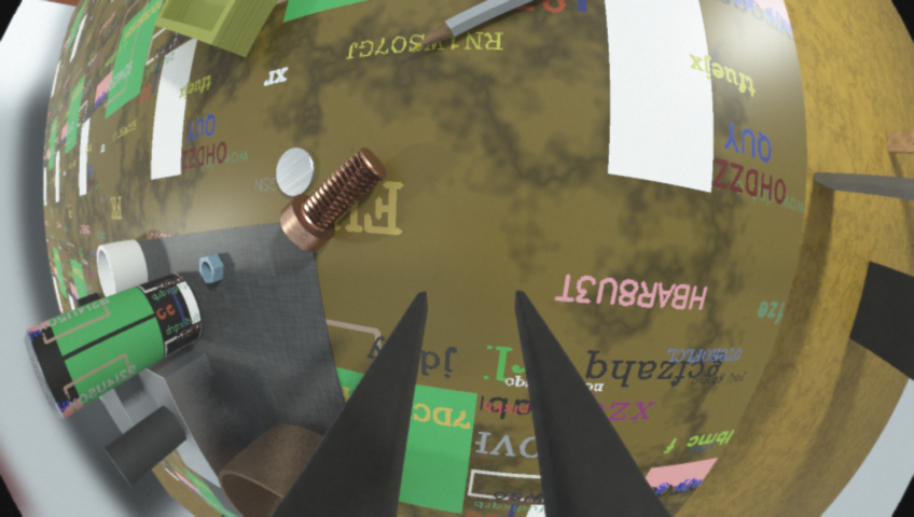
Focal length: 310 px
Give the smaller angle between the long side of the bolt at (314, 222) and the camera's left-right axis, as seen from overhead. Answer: 36 degrees
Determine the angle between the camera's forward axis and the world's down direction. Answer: 16 degrees
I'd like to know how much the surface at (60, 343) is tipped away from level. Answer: 90 degrees
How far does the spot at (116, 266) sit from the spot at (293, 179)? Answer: 20.1 cm
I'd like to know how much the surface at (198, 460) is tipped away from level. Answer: 0 degrees
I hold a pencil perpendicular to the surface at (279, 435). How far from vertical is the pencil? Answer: 84 degrees
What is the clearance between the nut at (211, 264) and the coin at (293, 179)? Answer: 7.0 cm
